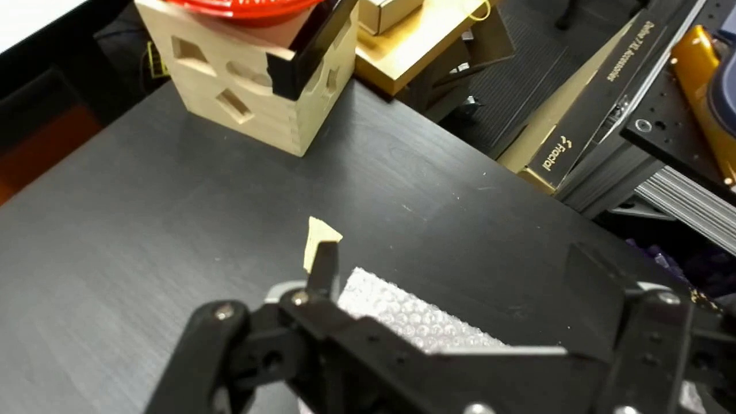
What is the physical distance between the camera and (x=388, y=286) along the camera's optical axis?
0.389 metres

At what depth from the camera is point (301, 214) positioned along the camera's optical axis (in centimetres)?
41.7

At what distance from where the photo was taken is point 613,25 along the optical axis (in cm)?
166.3

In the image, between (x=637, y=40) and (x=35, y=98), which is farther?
(x=35, y=98)

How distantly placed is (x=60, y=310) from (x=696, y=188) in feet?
1.900

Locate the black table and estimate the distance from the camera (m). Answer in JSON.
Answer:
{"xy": [114, 241], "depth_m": 0.392}

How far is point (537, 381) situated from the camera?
0.285 feet

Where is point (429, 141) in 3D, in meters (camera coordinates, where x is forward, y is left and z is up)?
(0.467, -0.065, 0.074)

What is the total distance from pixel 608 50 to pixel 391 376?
2.524 ft

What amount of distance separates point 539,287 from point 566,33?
1.540 m

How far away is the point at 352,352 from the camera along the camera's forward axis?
0.086 meters

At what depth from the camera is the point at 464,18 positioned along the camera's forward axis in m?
0.535

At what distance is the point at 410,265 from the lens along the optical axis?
1.318 ft

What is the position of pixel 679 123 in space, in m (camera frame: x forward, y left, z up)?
(0.399, -0.291, 0.080)

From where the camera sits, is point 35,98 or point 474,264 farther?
point 35,98

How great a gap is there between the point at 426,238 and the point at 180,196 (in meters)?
0.246

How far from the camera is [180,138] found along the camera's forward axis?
0.446 metres
